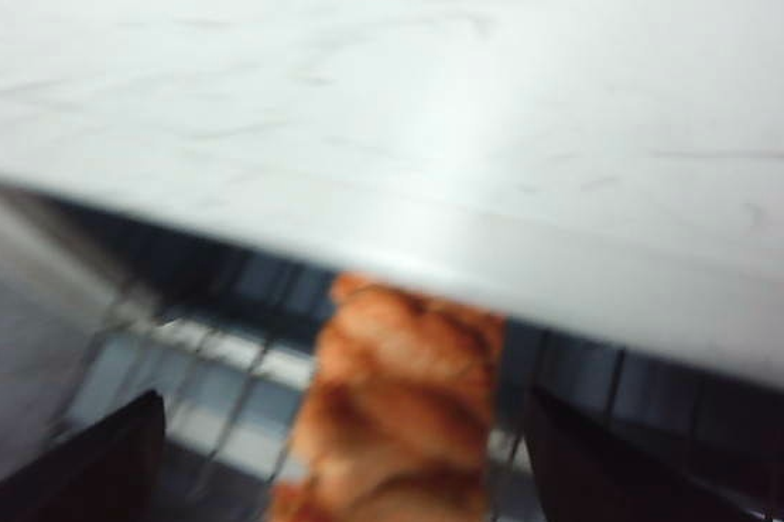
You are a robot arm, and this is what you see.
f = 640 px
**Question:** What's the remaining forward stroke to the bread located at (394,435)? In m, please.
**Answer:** 0.031 m

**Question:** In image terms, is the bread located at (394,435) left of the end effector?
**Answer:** nope

